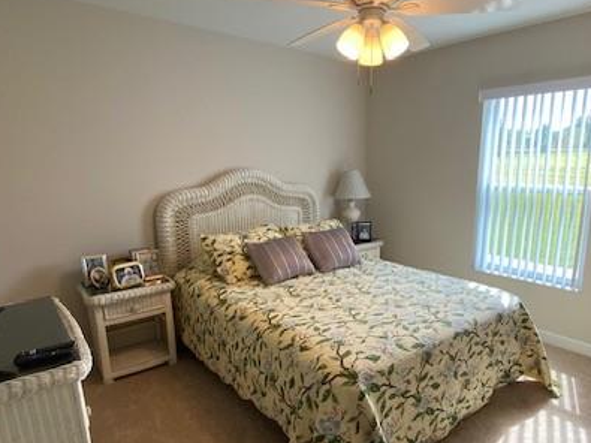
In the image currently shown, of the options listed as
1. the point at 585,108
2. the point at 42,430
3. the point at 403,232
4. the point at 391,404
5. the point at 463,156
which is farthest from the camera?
the point at 403,232

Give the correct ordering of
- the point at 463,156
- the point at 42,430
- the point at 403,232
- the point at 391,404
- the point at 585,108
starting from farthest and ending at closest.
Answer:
the point at 403,232 > the point at 463,156 > the point at 585,108 > the point at 391,404 > the point at 42,430

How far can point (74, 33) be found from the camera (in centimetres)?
272

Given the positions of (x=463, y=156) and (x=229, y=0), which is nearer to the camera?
(x=229, y=0)

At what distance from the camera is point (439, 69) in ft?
11.3

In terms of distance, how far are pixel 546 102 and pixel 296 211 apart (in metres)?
2.15

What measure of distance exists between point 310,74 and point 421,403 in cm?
294

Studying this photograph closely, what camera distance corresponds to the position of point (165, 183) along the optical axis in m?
3.12

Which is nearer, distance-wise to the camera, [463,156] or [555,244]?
[555,244]

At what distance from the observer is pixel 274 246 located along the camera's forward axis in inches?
112

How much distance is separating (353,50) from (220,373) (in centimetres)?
195

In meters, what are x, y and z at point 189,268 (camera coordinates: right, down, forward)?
(-0.76, 0.36, 3.08)

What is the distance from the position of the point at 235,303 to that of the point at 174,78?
172 cm

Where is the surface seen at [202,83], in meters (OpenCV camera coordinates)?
(-0.66, -1.03, 3.18)

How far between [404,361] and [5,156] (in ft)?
8.29

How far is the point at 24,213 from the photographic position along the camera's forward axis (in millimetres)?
2670

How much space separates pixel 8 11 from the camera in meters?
2.54

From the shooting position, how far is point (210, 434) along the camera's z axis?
6.96 feet

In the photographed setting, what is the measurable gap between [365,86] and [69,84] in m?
2.55

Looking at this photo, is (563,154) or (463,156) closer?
(563,154)

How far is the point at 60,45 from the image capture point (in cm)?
269

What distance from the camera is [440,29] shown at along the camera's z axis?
291 cm

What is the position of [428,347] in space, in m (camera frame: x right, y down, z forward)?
(0.62, 0.58, 1.76)
